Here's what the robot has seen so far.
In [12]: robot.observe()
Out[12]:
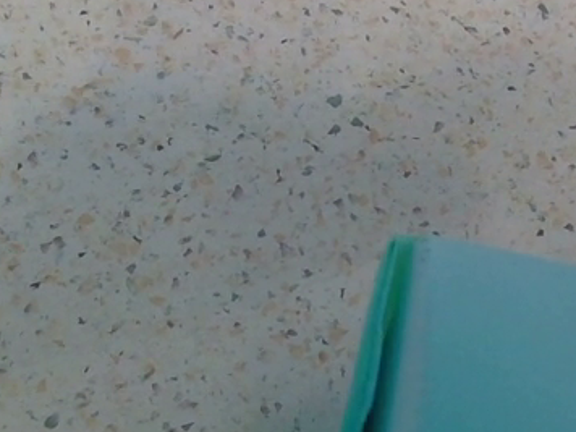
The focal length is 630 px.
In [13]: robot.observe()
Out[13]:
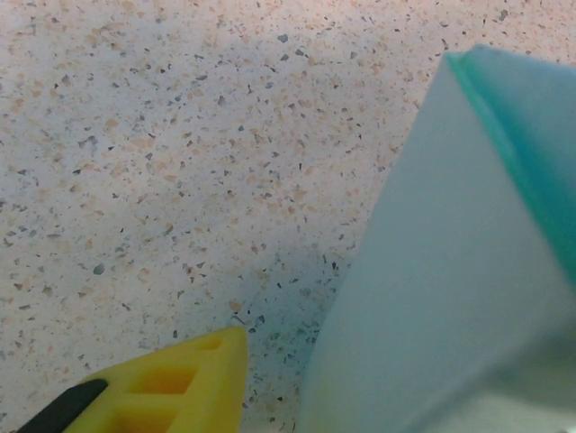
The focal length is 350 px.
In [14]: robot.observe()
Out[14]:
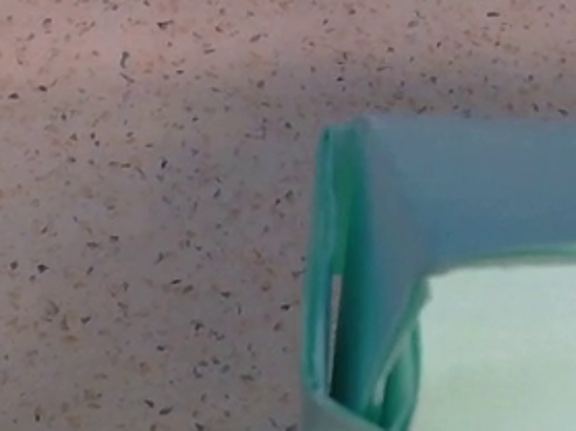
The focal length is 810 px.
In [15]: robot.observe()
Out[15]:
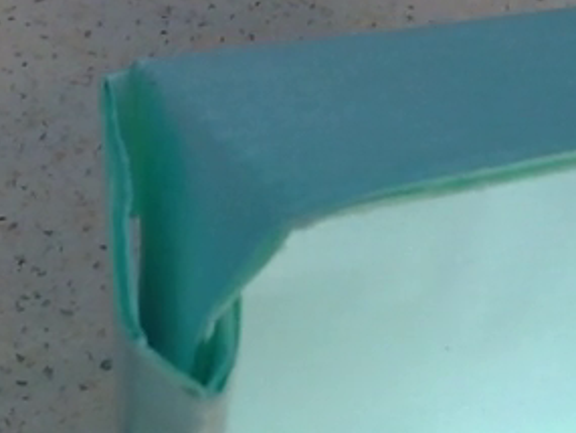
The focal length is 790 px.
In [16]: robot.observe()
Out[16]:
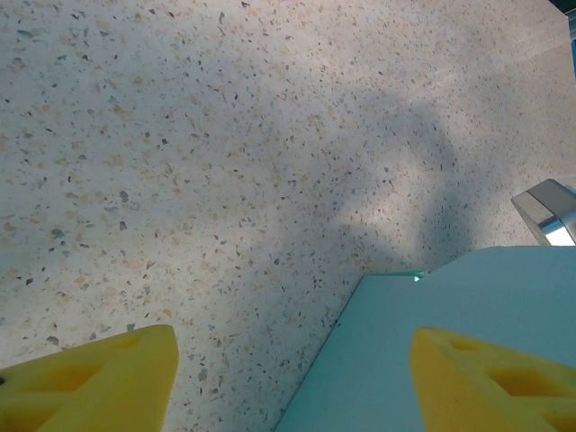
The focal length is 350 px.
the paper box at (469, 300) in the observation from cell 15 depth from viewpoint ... 15.8cm
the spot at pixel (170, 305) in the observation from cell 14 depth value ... 21.6cm
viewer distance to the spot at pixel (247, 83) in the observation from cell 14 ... 25.4cm
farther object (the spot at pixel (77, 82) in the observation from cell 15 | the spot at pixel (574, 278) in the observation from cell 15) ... The spot at pixel (77, 82) in the observation from cell 15
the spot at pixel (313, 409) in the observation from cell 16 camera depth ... 16.3cm
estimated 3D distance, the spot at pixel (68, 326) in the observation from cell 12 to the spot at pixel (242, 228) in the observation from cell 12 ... 4.9cm
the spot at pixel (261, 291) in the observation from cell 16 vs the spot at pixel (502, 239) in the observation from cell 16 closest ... The spot at pixel (261, 291) in the observation from cell 16
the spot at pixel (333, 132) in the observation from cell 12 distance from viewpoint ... 17.5cm
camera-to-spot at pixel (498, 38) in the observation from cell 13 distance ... 16.0cm
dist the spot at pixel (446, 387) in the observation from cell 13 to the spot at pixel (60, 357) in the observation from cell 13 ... 10.5cm
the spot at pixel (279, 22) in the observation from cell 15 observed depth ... 27.3cm
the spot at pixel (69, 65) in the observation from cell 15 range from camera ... 24.1cm
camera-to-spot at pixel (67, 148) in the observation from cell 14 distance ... 23.8cm
